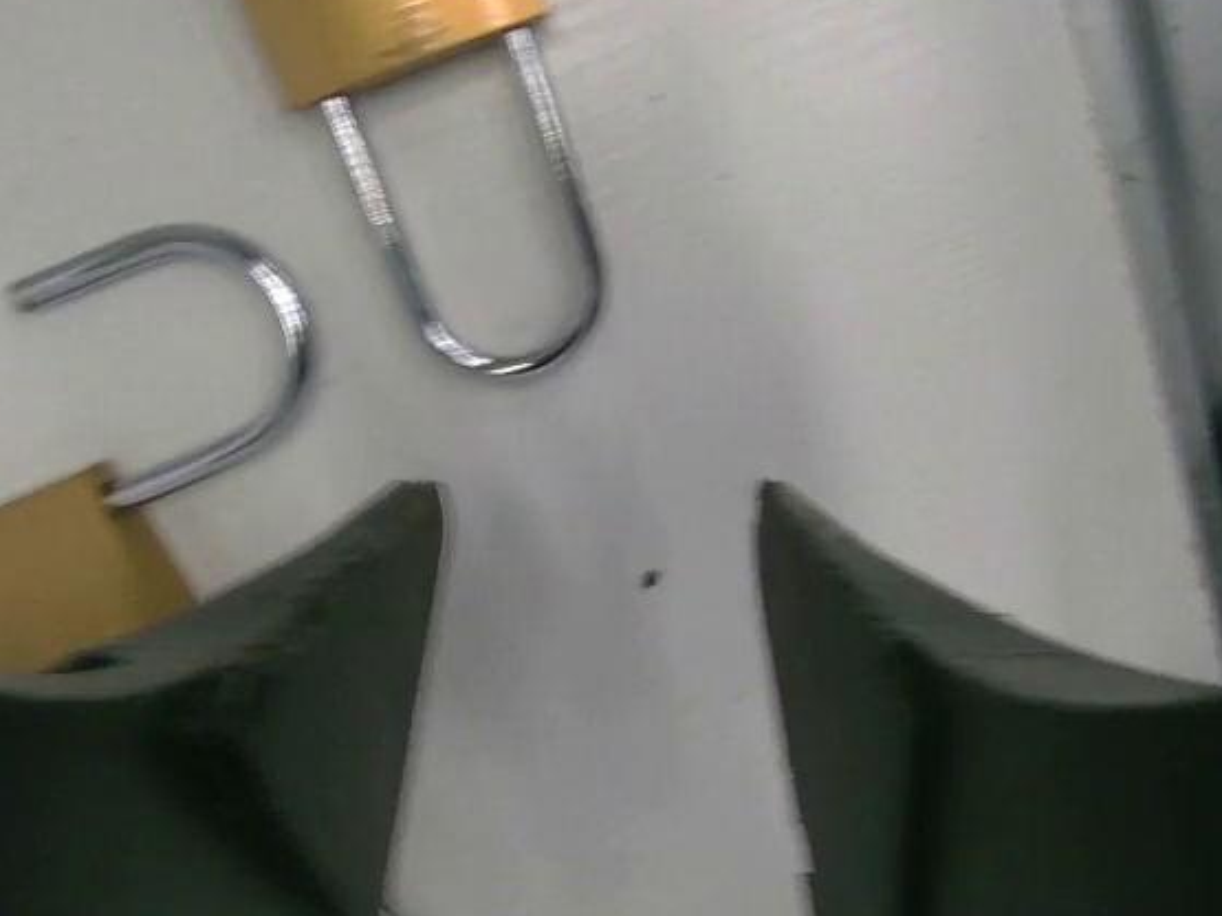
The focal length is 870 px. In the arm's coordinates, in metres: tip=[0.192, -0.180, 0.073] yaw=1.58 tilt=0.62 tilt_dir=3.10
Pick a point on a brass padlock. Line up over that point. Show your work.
Brass padlock: pixel (56, 573)
Going straight down, the gripper lands at: (593, 412)
Offset right in the image: about -0.124 m
Offset up in the image: about -0.034 m
Image right, in the arm's axes = (cos(yaw), sin(yaw)) = (cos(1.58), sin(1.58)) = (-0.009, 1.000)
Image up, in the arm's axes = (-sin(yaw), cos(yaw)) = (-1.000, -0.009)
Move = offset right * image right + offset up * image up = -0.124 * (-0.009, 1.000) + (-0.034) * (-1.000, -0.009) = (0.035, -0.124) m
New position = tip + move = (0.192, -0.180) + (0.035, -0.124) = (0.227, -0.304) m
Distance to move = sqrt(0.035^2 + (-0.124)^2) = 0.129 m
Lined up to begin with (within 0.02 m)? 0.129 >= 0.02, so no
